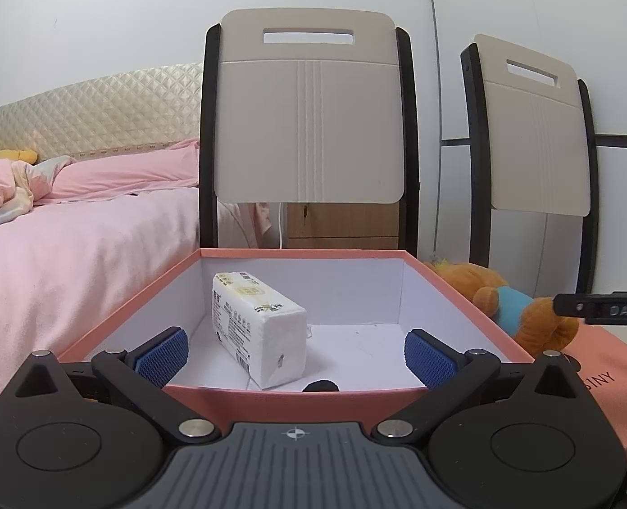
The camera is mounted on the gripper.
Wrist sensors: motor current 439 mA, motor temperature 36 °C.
Q1. How much distance separates the camera from point (457, 24)?
A1. 1054 mm

Q2. From this vantage point, how far off is the box at (344, 254)?
A2. 476 mm

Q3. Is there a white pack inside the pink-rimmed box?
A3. Yes, a white pack is standing inside the box.

Q4. Which is further into the scene, the crinkly tissue pack at (261, 331) or the bedding at (51, 263)?
A4. the crinkly tissue pack

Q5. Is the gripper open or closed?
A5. It is open.

Q6. Estimate the distance from the camera to point (29, 391).
A6. 63 mm

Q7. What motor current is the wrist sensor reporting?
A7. The motor current is 439 mA.

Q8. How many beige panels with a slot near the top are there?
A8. Two panels.

